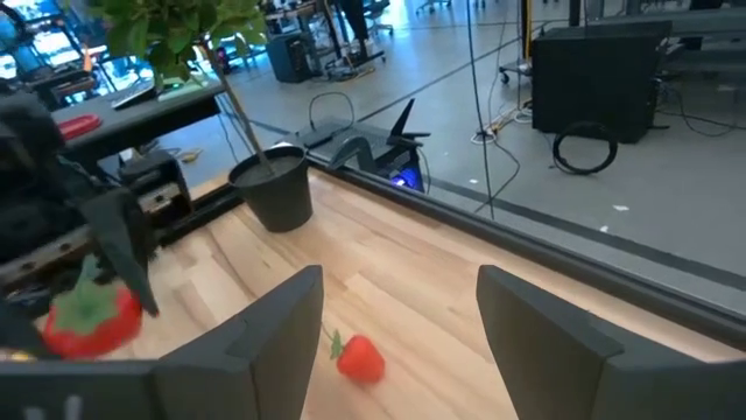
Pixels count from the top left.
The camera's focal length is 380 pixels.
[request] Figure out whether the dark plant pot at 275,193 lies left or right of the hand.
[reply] left
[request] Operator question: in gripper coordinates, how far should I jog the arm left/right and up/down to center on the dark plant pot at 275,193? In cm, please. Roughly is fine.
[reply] left: 14 centimeters, down: 10 centimeters
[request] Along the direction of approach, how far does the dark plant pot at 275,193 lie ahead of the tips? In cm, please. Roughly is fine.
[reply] about 41 centimeters
